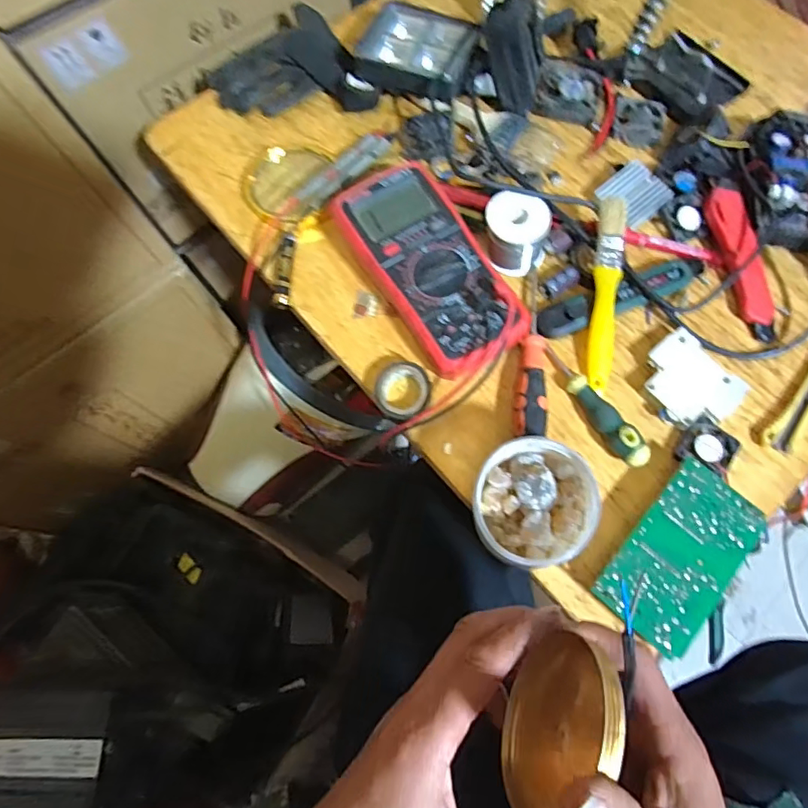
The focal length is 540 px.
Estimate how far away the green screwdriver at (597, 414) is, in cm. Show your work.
Edge pixels: (545, 351), (650, 457)
Real size across the view ≈ 11.9 cm
Size in pixels = √((650 - 545)² + (457 - 351)²) = 149 px
Depth = focal length · real size / size in pixels = 540 · 11.9 / 149 = 43.1 cm
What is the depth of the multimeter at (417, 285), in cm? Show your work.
Edge pixels: (366, 177), (493, 358)
Real size across the view ≈ 18.6 cm
Size in pixels = √((493 - 366)² + (358 - 177)²) = 221 px
Depth = focal length · real size / size in pixels = 540 · 18.6 / 221 = 45.4 cm
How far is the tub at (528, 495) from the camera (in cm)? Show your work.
Edge pixels: (536, 436), (536, 569)
Real size across the view ≈ 9.5 cm
Size in pixels = 569 - 436 = 133 px
Depth = focal length · real size / size in pixels = 540 · 9.5 / 133 = 38.6 cm
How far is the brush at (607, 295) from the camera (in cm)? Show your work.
Edge pixels: (614, 196), (595, 391)
Real size across the view ≈ 16.6 cm
Size in pixels = √((614 - 595)² + (391 - 196)²) = 196 px
Depth = focal length · real size / size in pixels = 540 · 16.6 / 196 = 45.7 cm
